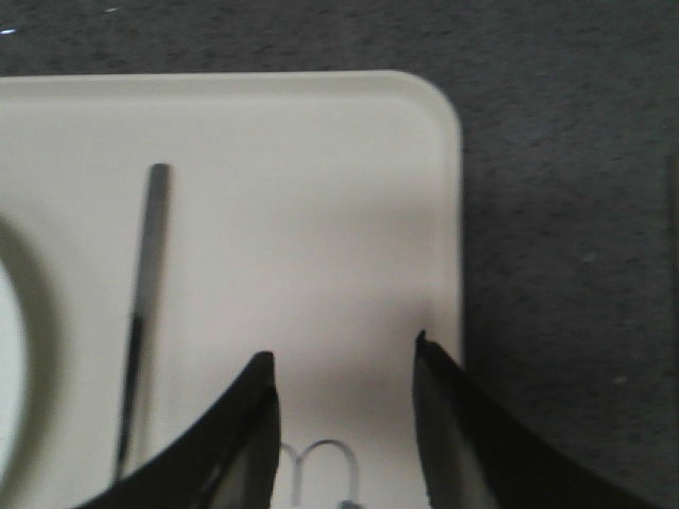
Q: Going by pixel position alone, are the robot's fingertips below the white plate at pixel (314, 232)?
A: yes
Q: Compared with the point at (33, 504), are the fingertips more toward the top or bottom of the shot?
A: top
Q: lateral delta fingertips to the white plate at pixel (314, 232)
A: left: 0.013 m
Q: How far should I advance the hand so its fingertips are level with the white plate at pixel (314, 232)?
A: 0.120 m
